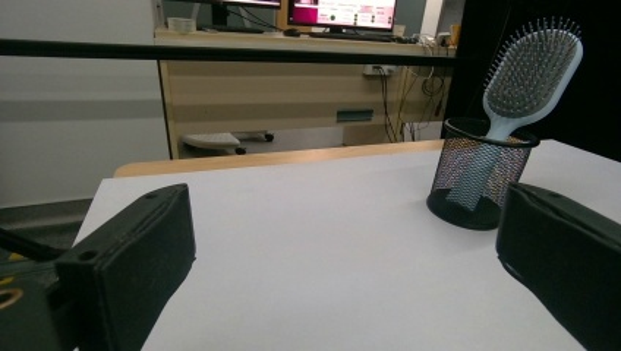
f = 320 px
How far does the camera sit from the spot at pixel (93, 240)?
Approximately 6.2cm.

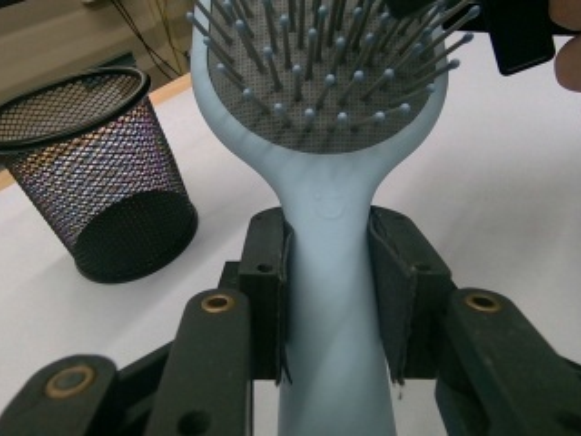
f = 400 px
How far does the camera sit from the spot at pixel (49, 193)?
Approximately 19.4cm.

